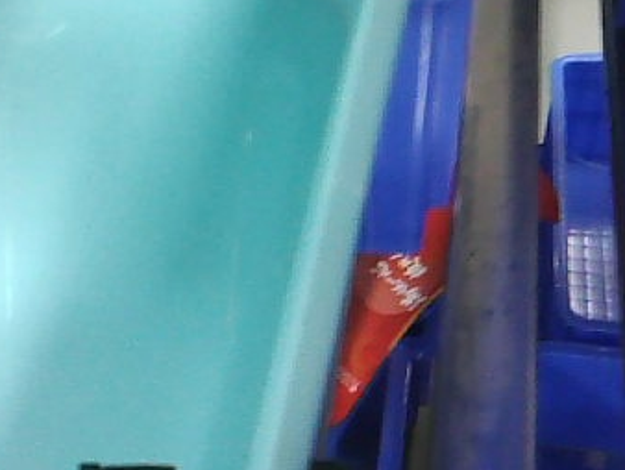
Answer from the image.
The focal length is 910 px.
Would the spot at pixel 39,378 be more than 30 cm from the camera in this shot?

no

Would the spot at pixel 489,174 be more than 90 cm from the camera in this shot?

no

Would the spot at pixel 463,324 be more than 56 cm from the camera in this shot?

no

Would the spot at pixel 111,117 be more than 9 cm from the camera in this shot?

yes

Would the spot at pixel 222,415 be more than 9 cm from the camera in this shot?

yes

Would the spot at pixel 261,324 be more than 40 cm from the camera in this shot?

no

